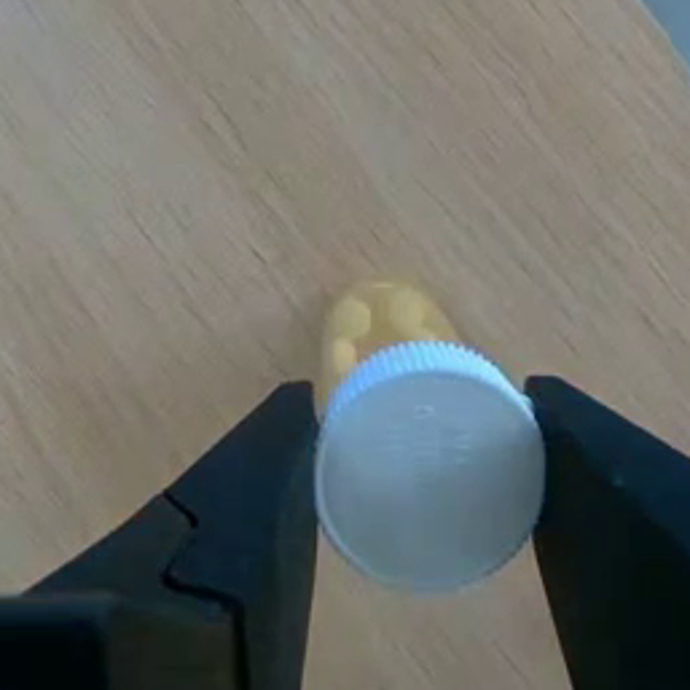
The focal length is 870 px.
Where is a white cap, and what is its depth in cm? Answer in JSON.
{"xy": [430, 438], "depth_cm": 9.2}
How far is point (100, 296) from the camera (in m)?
0.154
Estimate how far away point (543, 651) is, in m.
0.163
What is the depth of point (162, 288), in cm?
15.5
